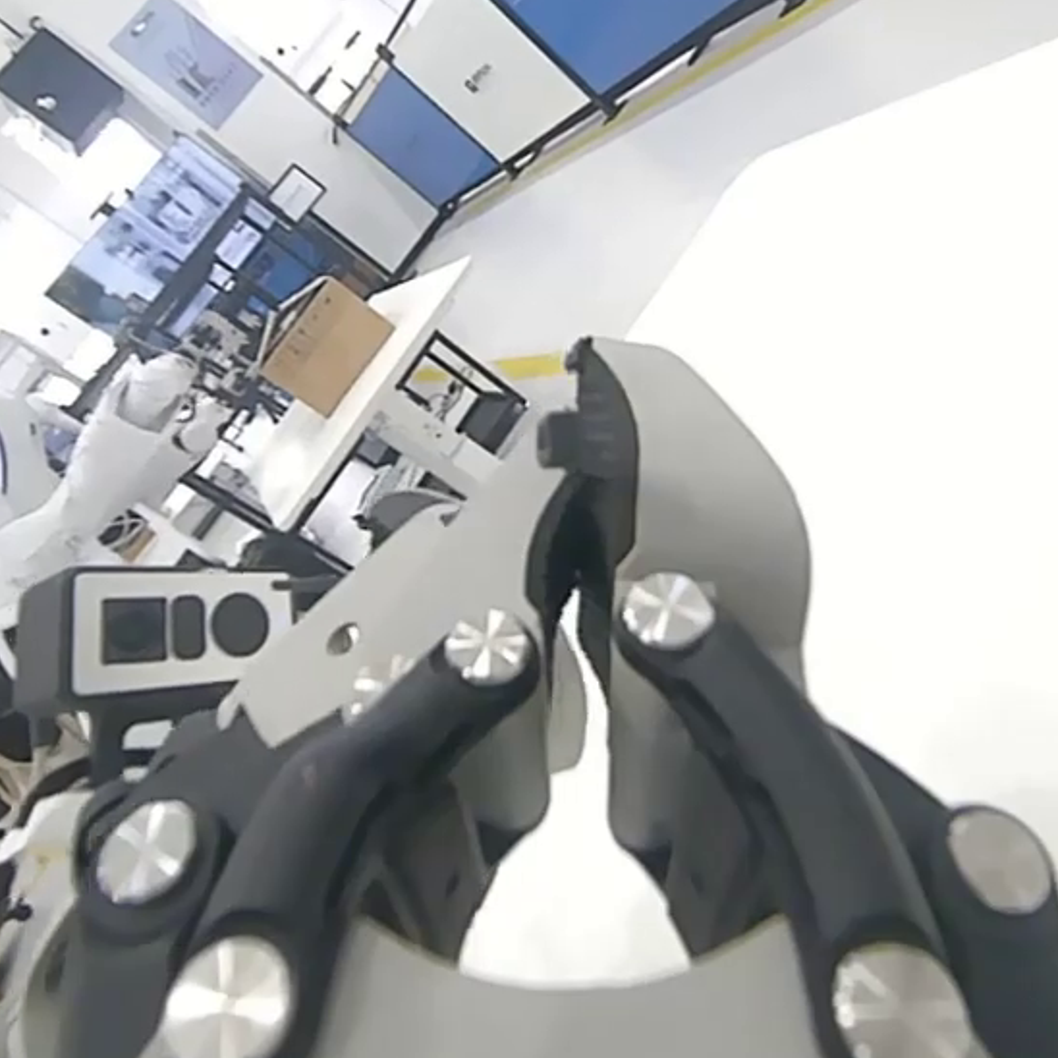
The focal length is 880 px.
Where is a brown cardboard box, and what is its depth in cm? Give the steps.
Location: (329, 334)
Opposite edges: (291, 394), (357, 296)
Size in the image = sqrt((357 - 291)^2 + (394 - 296)^2) = 118 px
Actual size: about 23.2 cm
Distance from the camera = focal length * actual size / size in the image = 880 * 23.2 / 118 = 173.0 cm
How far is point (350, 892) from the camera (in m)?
0.070
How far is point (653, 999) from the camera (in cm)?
6.2
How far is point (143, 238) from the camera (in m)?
4.570
